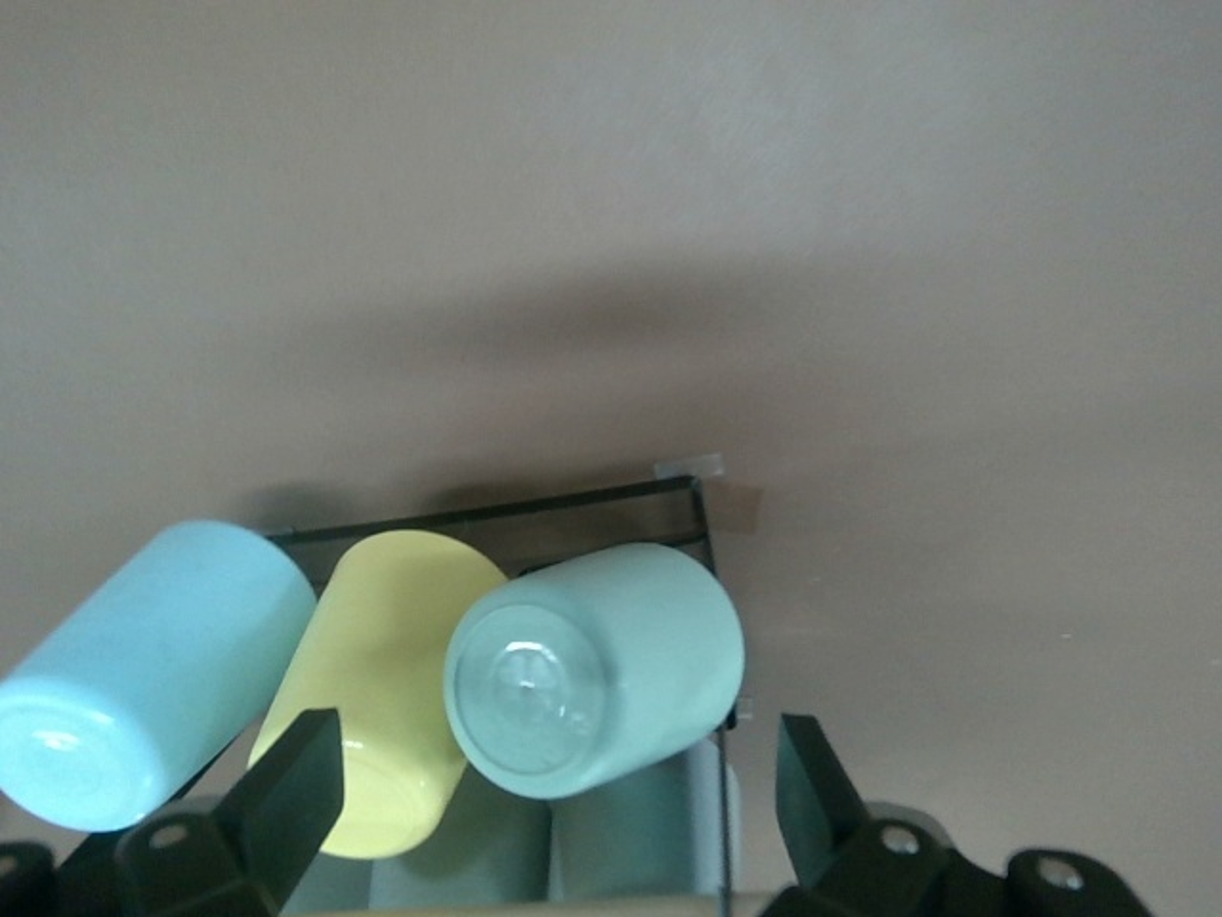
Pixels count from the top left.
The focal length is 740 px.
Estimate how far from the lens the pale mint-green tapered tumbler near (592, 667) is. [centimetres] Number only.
19.3
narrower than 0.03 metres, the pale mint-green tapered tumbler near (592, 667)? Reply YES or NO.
NO.
